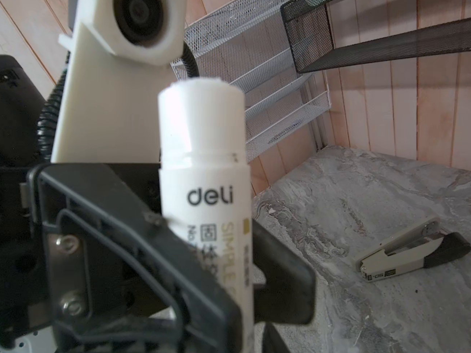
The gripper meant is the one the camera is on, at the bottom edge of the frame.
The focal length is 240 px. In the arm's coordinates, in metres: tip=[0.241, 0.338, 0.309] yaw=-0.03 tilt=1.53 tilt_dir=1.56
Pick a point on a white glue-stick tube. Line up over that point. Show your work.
White glue-stick tube: at (205, 170)
Where the gripper would land: (216, 338)
Error right in the picture ≈ 0.025 m (as if seen from straight overhead; perspective puts the point's pixel left of the landing spot)
Error up in the picture ≈ -0.003 m
Picture right, in the arm's axes = (cos(yaw), sin(yaw)) = (cos(-0.03), sin(-0.03)) = (1.000, -0.030)
Picture up, in the arm's axes = (-sin(yaw), cos(yaw)) = (0.030, 1.000)
Move = error right × picture right + error up × picture up = 0.025 × (1.000, -0.030) + (-0.003) × (0.030, 1.000) = (0.025, -0.004) m
Goal = tip + move = (0.241, 0.338) + (0.025, -0.004) = (0.266, 0.334) m
Distance to move = √(0.025² + (-0.004)²) = 0.025 m
Lined up to begin with (within 0.02 m)? 0.025 ≥ 0.02, so no
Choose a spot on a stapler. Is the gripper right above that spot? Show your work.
Stapler: at (418, 246)
Where the gripper would land: (216, 338)
Error right in the picture ≈ 0.220 m
Error up in the picture ≈ 0.228 m
Picture right, in the arm's axes = (cos(yaw), sin(yaw)) = (cos(-0.03), sin(-0.03)) = (1.000, -0.030)
Picture up, in the arm's axes = (-sin(yaw), cos(yaw)) = (0.030, 1.000)
Move = error right × picture right + error up × picture up = 0.220 × (1.000, -0.030) + 0.228 × (0.030, 1.000) = (0.227, 0.221) m
Goal = tip + move = (0.241, 0.338) + (0.227, 0.221) = (0.468, 0.559) m
Distance to move = √(0.227² + 0.221²) = 0.317 m
Lined up (within 0.02 m)? 0.317 ≥ 0.02, so no
